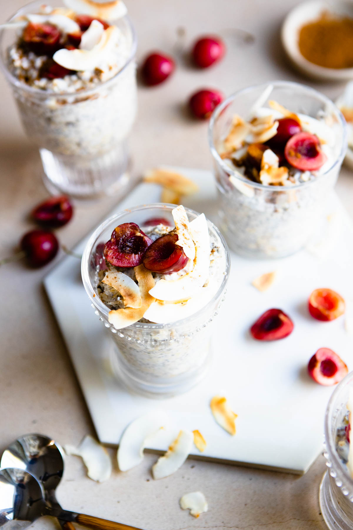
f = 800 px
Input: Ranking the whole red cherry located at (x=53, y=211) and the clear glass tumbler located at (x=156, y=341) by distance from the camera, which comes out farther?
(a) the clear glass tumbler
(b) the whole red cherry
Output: b
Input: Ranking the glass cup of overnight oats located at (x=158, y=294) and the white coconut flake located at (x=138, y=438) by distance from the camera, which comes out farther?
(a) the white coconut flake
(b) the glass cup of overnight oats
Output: a
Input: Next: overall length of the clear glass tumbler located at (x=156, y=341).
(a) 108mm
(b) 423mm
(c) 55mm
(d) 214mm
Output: a
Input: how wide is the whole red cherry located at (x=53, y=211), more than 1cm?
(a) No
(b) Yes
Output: b
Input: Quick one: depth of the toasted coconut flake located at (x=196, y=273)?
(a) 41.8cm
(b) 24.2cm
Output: a
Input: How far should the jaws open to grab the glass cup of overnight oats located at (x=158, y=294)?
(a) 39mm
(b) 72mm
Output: b
